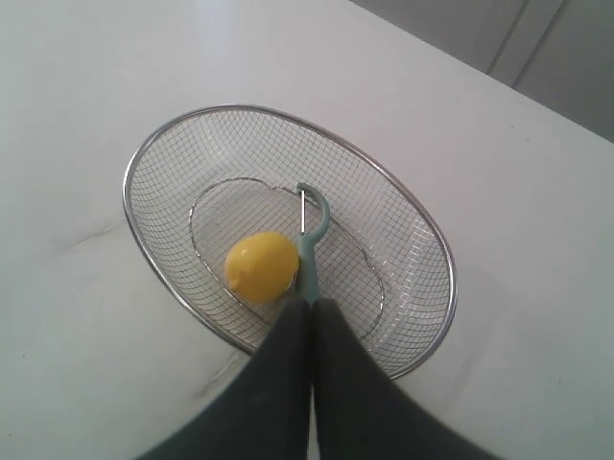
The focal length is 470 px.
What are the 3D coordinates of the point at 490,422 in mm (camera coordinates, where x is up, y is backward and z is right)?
(-174, -391, 151)

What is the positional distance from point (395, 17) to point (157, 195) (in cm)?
86.3

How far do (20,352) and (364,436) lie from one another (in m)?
0.409

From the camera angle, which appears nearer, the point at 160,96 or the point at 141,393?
the point at 141,393

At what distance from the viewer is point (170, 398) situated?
37.6 cm

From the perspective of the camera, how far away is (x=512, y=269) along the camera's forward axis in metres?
0.473

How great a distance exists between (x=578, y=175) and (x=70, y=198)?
0.554 metres

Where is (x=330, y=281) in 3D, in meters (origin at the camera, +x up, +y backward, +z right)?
(-0.068, -0.443, 0.023)

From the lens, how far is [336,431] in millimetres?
67

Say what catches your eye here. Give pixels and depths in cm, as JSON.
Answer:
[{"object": "basket", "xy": [154, 144], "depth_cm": 45.1}, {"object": "lemon", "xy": [260, 267], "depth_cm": 38.8}]

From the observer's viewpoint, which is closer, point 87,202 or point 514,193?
point 87,202

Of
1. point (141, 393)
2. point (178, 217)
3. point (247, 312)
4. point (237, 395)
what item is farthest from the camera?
point (178, 217)

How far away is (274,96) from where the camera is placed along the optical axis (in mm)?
582

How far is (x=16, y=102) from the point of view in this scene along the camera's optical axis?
53.7 centimetres

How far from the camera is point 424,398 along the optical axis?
0.396 m

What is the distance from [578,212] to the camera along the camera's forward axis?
522 mm

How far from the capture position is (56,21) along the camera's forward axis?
623mm

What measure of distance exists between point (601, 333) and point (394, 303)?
19.8 centimetres
